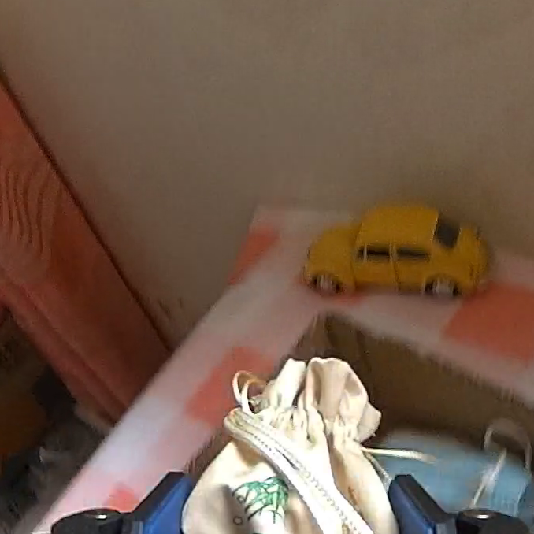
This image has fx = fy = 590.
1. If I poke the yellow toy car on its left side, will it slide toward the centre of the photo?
no
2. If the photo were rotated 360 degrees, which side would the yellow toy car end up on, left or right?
right
